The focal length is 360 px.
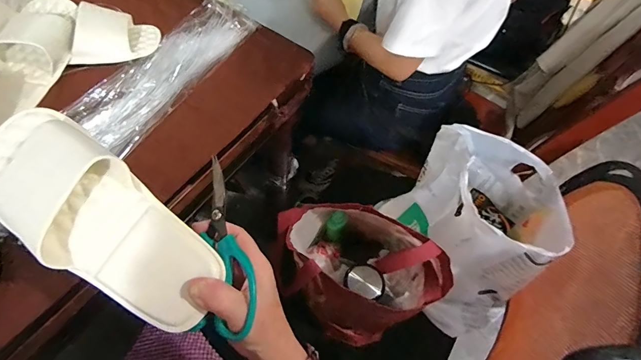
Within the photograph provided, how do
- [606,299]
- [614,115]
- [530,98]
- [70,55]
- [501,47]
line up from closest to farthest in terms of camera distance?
[606,299], [70,55], [614,115], [530,98], [501,47]

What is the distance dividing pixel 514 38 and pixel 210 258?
1308 millimetres

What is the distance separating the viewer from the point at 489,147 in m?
0.736

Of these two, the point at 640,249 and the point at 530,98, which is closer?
the point at 640,249

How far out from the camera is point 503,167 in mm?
735

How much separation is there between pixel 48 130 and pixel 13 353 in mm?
275

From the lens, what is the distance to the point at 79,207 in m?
0.300

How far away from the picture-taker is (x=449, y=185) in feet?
2.057

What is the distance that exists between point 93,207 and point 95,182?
0.022 metres

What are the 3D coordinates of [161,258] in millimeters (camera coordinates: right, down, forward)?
(-136, 67, 301)

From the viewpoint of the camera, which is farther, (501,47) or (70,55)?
(501,47)

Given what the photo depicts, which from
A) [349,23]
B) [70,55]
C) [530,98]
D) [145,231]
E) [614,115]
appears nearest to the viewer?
[145,231]

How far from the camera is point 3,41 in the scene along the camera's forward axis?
1.603 ft

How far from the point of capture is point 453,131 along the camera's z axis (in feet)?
2.284

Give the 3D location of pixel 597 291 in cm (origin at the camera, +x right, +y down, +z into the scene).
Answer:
(34.7, 14.0, 48.0)

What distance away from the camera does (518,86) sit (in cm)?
105.4

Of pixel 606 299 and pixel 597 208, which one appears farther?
pixel 597 208

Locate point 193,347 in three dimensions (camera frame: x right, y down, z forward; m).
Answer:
(-0.200, 0.261, 0.558)

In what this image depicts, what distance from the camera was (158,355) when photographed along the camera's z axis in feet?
1.851

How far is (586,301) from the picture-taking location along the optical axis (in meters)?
0.484

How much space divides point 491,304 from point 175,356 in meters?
0.575

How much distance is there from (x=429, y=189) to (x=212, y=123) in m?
0.396

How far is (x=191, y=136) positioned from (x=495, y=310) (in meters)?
0.662
